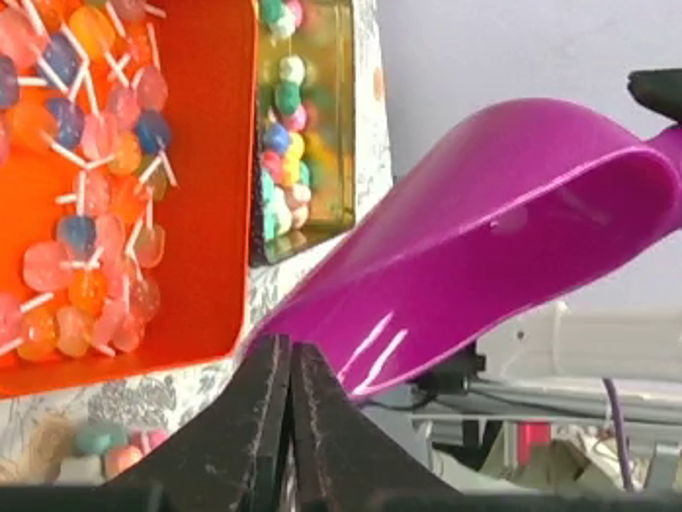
**Which has the larger distance to the camera, the spot at pixel column 202, row 319 or the scoop @ column 507, row 245?**
the spot at pixel column 202, row 319

**Which one's nearer, the spot at pixel column 18, row 30 or the spot at pixel column 188, row 491?**
the spot at pixel column 188, row 491

**Can you tell me whether the spot at pixel column 514, row 51 or the spot at pixel column 385, row 221 is closer to the camera?**
the spot at pixel column 385, row 221

**What is the distance between the camera and the spot at pixel column 8, row 30? Roughly is fine. Say it as you would aloud.**
twenty-nine centimetres

**Distance of the spot at pixel column 442, row 40 from the lens? Roughly is fine. Say it as you would aloud.**
eighty-three centimetres

